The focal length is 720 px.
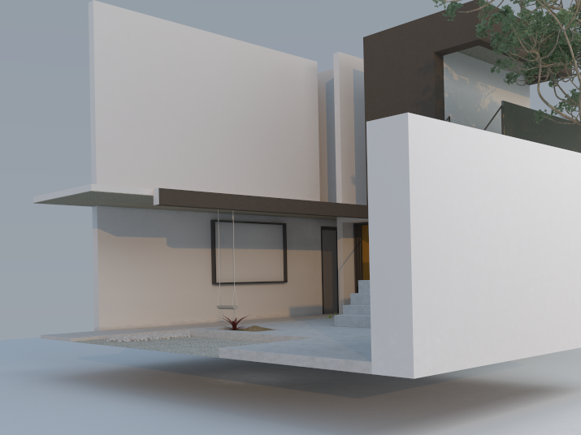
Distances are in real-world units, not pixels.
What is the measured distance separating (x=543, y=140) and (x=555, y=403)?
7.19m

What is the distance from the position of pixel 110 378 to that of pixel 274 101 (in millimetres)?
7162

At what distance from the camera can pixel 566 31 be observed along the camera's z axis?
1165 cm

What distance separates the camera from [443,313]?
259 inches

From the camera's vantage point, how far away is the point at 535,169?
7.96 m

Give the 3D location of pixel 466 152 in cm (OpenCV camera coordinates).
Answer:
(171, -63, 702)

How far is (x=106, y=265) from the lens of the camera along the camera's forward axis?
12.7 meters

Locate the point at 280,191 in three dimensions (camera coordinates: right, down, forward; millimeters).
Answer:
(-209, -550, 15669)

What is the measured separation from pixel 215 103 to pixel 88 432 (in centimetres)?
865

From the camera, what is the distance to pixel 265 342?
1014 centimetres

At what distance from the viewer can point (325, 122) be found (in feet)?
57.1

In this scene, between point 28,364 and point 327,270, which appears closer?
point 28,364

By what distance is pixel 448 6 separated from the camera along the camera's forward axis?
33.6ft

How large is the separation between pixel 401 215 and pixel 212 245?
27.0 feet

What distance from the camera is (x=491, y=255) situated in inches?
284

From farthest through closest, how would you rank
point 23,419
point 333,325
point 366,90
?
point 366,90 > point 333,325 > point 23,419

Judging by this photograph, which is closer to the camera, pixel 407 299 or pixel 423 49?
pixel 407 299

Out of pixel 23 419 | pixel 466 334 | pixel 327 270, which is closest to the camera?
pixel 466 334

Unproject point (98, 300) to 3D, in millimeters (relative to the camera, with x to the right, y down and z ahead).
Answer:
(-3347, 1456, 12518)

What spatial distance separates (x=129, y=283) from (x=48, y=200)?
2154mm

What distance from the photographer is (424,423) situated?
7349 mm

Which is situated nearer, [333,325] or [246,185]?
[333,325]

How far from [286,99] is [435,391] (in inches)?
334
